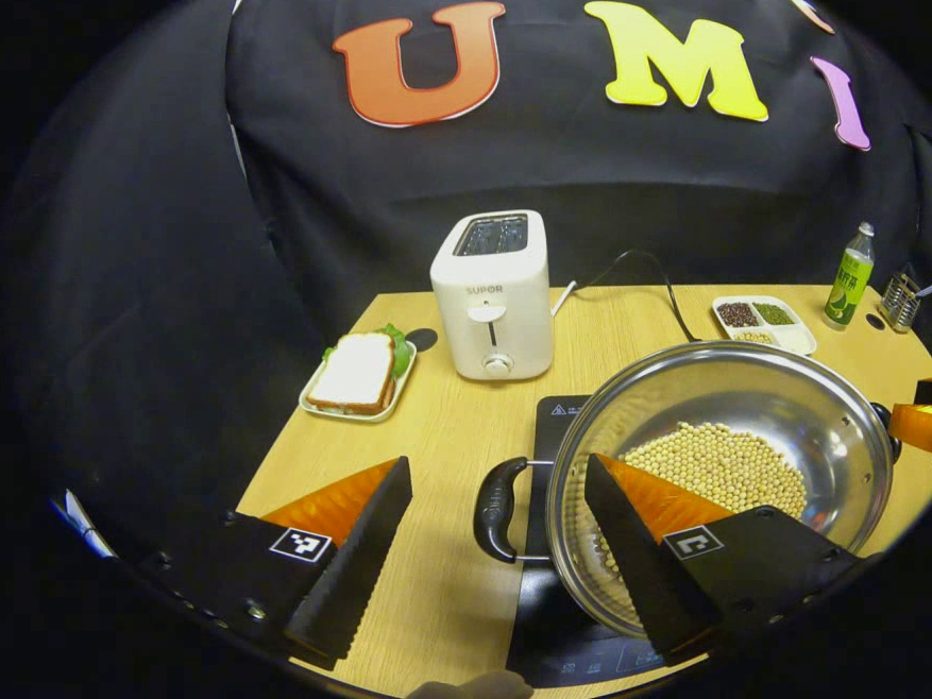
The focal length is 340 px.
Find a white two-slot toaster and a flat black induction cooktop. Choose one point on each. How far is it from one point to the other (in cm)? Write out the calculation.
White two-slot toaster: at (494, 296), depth ≈ 32.9 cm
Flat black induction cooktop: at (560, 418), depth ≈ 25.8 cm
Gap across the image ≈ 12.7 cm
Depth gap = 32.9 − 25.8 = 7.1 cm
Total distance = √(gap across the image² + depth gap²) = √(12.7² + 7.1²) = 14.5 cm
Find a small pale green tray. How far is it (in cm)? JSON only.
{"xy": [369, 419], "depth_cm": 35.2}
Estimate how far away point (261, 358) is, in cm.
63.3
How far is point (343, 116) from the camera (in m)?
0.453
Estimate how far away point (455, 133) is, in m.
0.486
